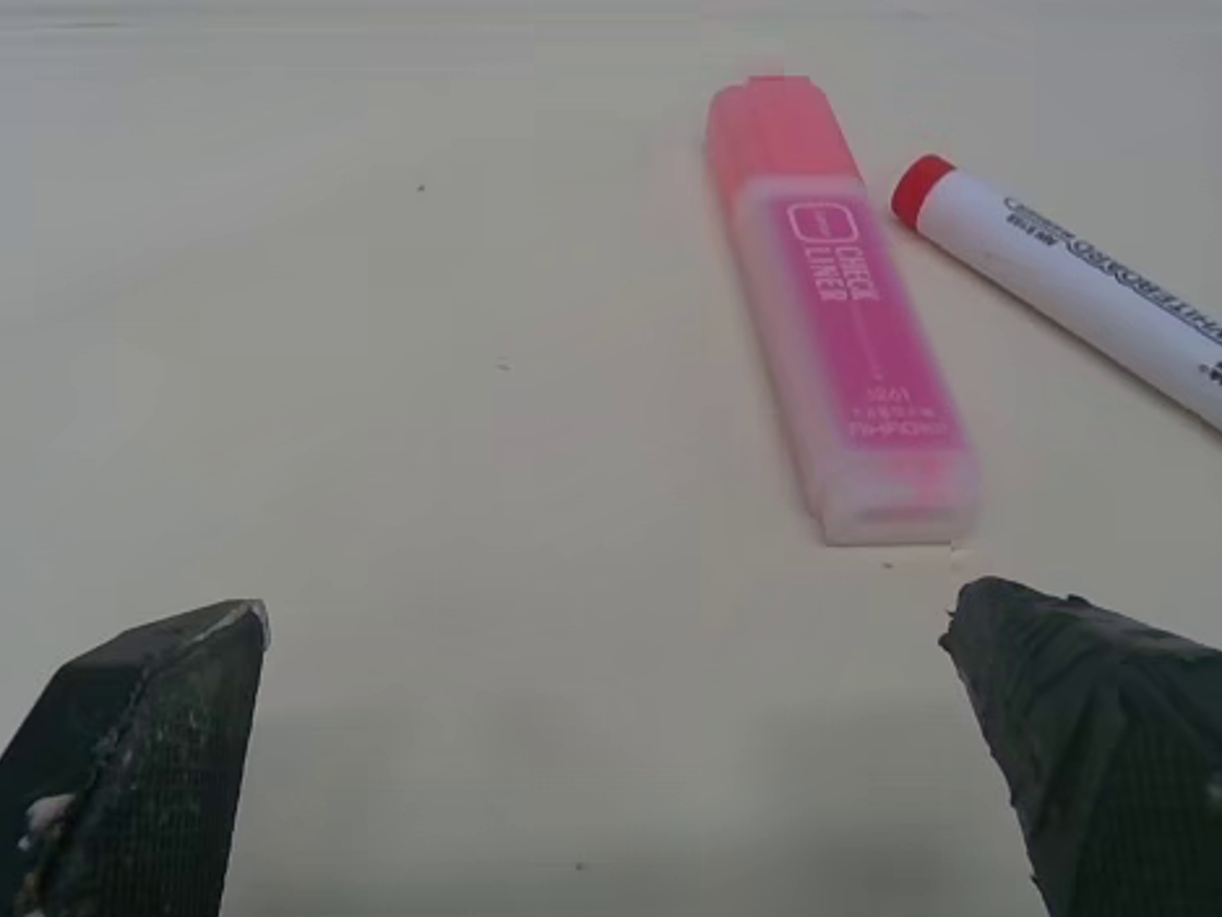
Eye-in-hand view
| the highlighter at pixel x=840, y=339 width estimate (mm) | 24 |
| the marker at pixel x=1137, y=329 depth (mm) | 171 |
